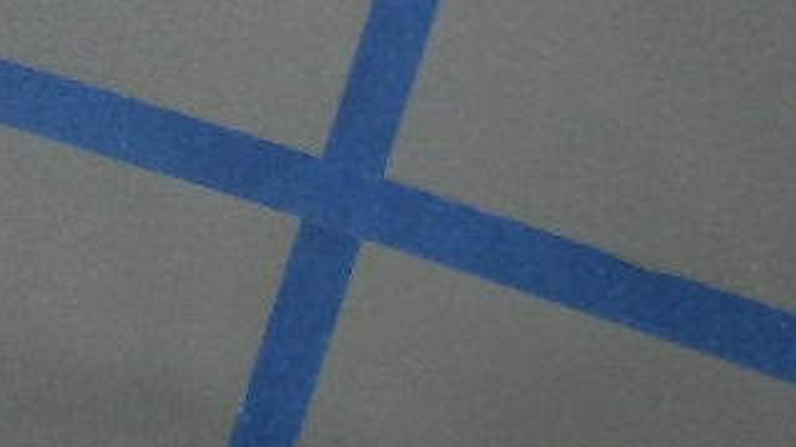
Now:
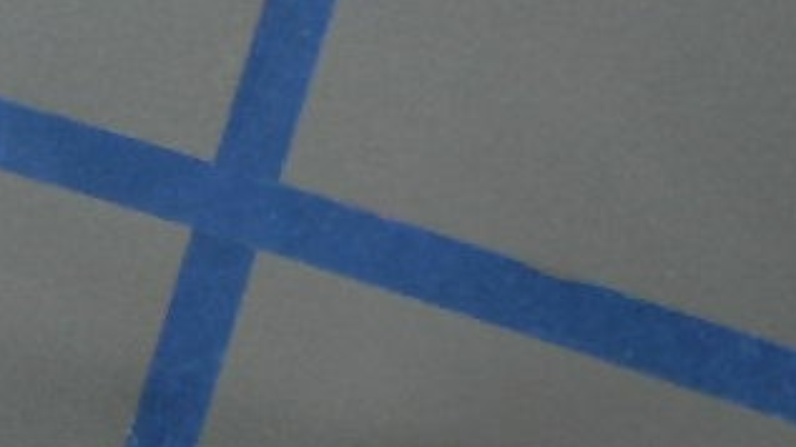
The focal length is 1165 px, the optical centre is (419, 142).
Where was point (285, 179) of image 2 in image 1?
[389, 174]
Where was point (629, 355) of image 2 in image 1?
[713, 343]
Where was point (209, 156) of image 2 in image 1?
[318, 152]
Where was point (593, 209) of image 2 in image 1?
[681, 206]
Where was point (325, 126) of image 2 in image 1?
[427, 125]
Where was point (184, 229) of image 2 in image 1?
[294, 220]
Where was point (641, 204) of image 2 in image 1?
[726, 201]
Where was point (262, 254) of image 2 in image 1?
[367, 244]
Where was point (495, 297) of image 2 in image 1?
[587, 287]
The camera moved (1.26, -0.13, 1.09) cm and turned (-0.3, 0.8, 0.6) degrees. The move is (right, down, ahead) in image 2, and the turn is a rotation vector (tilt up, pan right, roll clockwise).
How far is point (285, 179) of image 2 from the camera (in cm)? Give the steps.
Same point in image 1: (389, 174)
Lens distortion: small
Corrected for the turn = (389, 174) rotated by (0.3, -0.8, -0.6) degrees = (373, 168)
Disparity in x = 373 - 285 = 88 px
Pixels from centre = 373 - 419 = -46 px
Depth = (focal length * move right - pixels from centre * move ahead) / disparity = (1165 * 1.26 - (-46) * 1.09) / 88 = (1467.9 - (-50.14)) / 88 = 1518.04 / 88 = 17.3 cm
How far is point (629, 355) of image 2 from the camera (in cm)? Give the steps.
Same point in image 1: (713, 343)
Lens distortion: small
Corrected for the turn = (713, 343) rotated by (0.3, -0.8, -0.6) degrees = (698, 333)
Disparity in x = 698 - 629 = 69 px
Pixels from centre = 698 - 419 = 279 px
Depth = (focal length * move right - pixels from centre * move ahead) / disparity = (1165 * 1.26 - 279 * 1.09) / 69 = (1467.9 - 304.11) / 69 = 1163.79 / 69 = 16.9 cm
